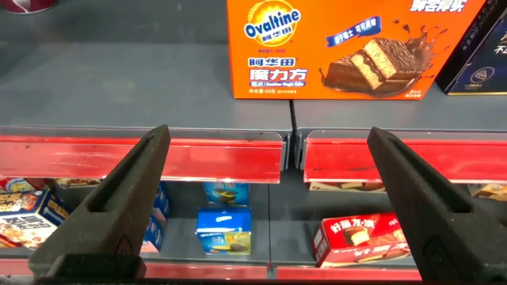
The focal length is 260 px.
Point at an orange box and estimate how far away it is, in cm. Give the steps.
Location: (341, 47)
Opposite edges: (229, 49), (453, 49)
Size in the image = 453 - 229 = 224 px
True size ≈ 17.1 cm
Distance from the camera = focal length · true size / size in the image = 260 · 17.1 / 224 = 19.8 cm
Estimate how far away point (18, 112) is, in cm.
23.5
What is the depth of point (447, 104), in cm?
23.1
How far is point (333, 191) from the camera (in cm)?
62.8
